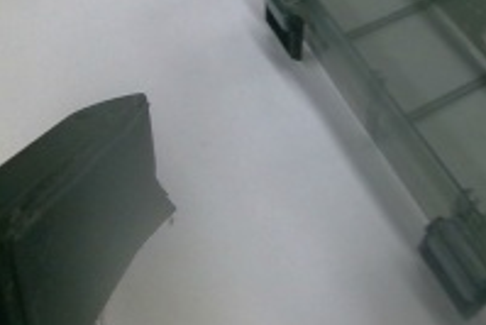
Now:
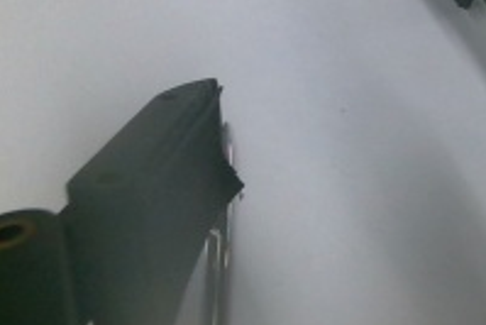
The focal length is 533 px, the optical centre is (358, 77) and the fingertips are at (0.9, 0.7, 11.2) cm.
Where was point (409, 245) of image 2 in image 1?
[253, 237]
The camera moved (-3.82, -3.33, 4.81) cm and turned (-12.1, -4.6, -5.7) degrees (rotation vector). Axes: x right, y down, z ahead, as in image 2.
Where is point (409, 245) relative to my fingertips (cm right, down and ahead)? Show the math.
In image 1: (253, 237)
Lens distortion: small
Without the rotation = (253, 237) rotated by (12.1, 4.6, 5.7) degrees = (291, 110)
Disparity in y = 110 − 245 = -135 px
Pixels from centre = 110 − 77 = 33 px
Depth = (focal length × move down − pixels from centre × move ahead) ÷ disparity = (533 × (-3.33) − 33 × 4.81) ÷ (-135) = (-1774.89 − 158.73) ÷ (-135) = -1933.62 ÷ (-135) = 14.3 cm
Right of the camera = (x − centre x) × depth ÷ focal length = (409 − 358) × 14.3 ÷ 533 = 1.4 cm
Down from the camera = (y − centre y) × depth ÷ focal length = (245 − 77) × 14.3 ÷ 533 = 4.5 cm
From the fingertips = (right, down, depth) − fingertips = (1.4, 4.5, 14.3) − (0.9, 0.7, 11.2) = (0.5, 3.8, 3.1) cm
Between the fingers? no
